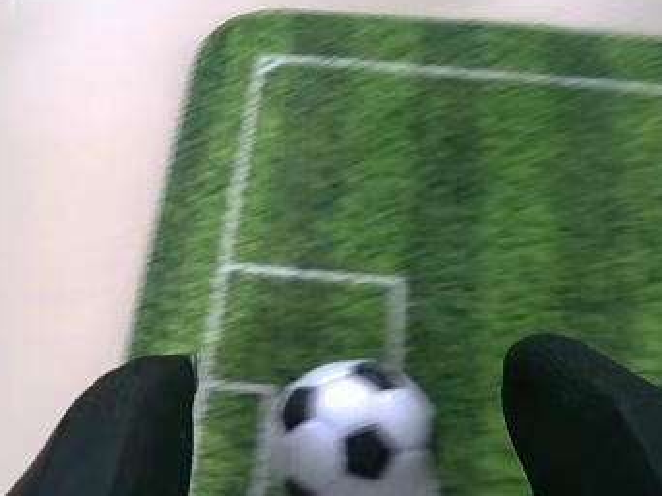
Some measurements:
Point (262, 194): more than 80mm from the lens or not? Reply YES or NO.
YES.
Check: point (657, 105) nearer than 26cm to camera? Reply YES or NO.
YES.
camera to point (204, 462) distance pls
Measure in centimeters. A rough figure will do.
12cm.
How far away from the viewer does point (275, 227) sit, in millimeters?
137mm.
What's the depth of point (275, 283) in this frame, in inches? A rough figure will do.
5in.
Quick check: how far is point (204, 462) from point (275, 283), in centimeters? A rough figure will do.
3cm.
